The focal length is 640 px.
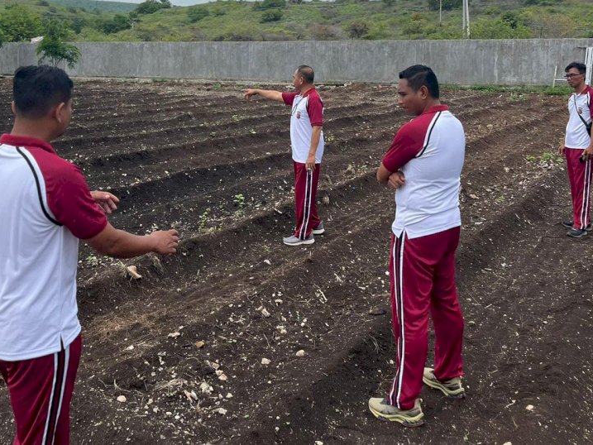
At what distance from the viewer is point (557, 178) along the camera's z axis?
9.45m

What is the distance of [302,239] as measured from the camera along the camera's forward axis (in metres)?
6.65

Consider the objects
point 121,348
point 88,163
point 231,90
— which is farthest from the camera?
point 231,90

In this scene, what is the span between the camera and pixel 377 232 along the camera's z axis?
22.9 ft

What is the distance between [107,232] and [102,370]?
1.98m

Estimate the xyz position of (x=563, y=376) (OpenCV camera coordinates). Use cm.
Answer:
(170, 98, 408)

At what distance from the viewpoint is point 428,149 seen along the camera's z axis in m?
3.38

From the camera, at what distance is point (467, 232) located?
6.90 metres

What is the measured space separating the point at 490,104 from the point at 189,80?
1496 cm

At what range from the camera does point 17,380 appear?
2362 mm

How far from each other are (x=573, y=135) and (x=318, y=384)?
441 centimetres

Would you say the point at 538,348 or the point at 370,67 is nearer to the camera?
the point at 538,348

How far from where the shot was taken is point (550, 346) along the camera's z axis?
454 cm

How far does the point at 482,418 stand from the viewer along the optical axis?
3.74 m

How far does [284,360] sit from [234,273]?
67.3 inches

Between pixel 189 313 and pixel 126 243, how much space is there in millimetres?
2550

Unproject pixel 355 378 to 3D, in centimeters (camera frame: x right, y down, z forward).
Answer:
(38, 100, 413)

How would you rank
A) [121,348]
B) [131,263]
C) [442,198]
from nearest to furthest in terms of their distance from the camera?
[442,198], [121,348], [131,263]

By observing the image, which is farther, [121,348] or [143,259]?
[143,259]

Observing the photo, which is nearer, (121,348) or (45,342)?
(45,342)

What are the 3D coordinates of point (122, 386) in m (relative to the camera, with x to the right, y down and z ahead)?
(-1.07, 1.02, 3.97)

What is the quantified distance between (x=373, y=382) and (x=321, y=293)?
4.69 feet

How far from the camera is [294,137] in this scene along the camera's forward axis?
630cm
